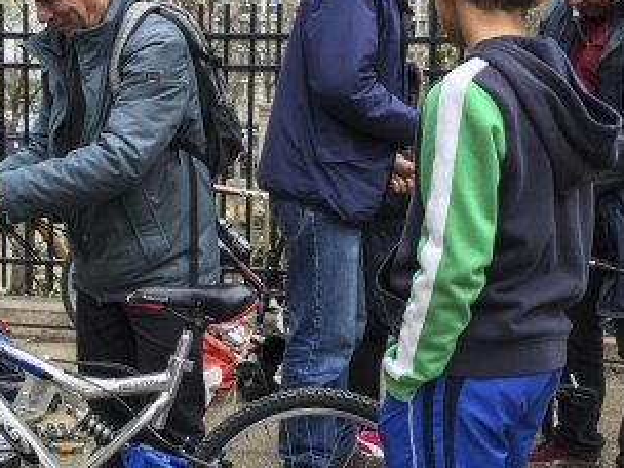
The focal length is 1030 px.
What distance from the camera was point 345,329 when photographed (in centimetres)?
348

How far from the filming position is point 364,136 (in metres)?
3.42

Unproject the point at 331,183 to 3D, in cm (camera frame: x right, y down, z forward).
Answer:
(6, -16, 338)

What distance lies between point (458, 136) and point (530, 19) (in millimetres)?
10716

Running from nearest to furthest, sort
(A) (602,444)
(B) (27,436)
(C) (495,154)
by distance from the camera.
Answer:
1. (C) (495,154)
2. (B) (27,436)
3. (A) (602,444)

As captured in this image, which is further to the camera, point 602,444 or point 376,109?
point 602,444

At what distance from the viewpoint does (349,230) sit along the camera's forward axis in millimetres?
3443

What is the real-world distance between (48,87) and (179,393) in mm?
1143

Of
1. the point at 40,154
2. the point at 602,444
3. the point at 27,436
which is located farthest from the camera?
the point at 602,444

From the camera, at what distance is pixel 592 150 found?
6.86ft

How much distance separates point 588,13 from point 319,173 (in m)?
1.35

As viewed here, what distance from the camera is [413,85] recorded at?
3988 millimetres

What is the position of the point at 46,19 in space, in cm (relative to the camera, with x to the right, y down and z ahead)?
(-74, -60, 283)

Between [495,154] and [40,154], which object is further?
[40,154]

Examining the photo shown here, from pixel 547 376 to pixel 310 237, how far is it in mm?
1415

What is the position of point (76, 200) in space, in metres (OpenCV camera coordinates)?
(-0.62, -0.09, 2.69)

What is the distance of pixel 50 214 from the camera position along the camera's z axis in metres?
2.70

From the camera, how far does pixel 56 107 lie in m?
3.02

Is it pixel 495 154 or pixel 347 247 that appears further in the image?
pixel 347 247

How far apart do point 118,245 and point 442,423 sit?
4.06 ft

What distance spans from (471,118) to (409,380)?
0.52 meters

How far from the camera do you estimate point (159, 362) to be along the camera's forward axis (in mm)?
2920

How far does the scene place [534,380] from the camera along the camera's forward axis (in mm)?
2100
